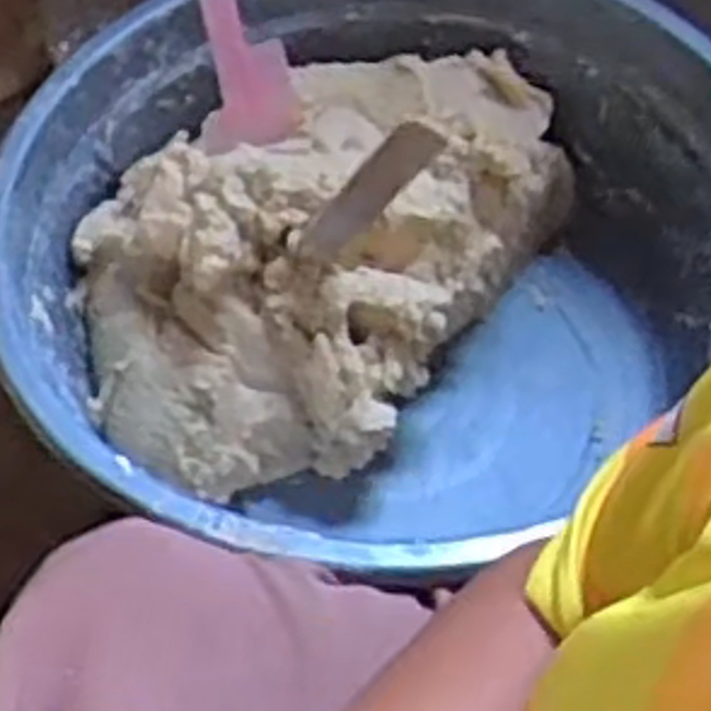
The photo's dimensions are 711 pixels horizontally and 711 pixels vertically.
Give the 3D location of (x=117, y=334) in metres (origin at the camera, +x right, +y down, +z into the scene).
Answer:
(-0.135, -0.012, 0.774)

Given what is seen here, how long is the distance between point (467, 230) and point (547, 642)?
373 mm

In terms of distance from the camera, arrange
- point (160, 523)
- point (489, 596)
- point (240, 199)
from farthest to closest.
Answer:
point (240, 199)
point (160, 523)
point (489, 596)

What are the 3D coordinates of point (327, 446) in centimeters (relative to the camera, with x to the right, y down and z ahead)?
(-1.6, 5.1, 77.4)

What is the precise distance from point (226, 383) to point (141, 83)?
0.188 meters

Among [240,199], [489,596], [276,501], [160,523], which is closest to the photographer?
[489,596]

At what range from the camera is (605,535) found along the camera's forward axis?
0.424 meters

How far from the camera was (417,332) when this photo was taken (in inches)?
29.46

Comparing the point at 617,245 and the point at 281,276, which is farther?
the point at 617,245

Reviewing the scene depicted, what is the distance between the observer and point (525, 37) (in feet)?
2.680

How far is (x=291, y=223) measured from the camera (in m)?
0.736

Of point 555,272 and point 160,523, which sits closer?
point 160,523

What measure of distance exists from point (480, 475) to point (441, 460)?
0.024 metres

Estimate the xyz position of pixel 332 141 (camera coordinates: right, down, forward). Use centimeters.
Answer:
(-1.3, -12.2, 78.4)

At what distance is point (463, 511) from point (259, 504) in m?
0.116

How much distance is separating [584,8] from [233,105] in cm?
20.7

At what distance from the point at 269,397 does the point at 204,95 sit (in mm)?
201

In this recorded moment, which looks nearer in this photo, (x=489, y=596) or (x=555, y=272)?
(x=489, y=596)

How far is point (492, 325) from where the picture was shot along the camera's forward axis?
0.855 m

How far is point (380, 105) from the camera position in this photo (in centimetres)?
79.9

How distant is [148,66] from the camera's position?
0.795m

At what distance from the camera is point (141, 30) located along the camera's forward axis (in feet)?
2.552

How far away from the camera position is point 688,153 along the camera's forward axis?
30.31 inches
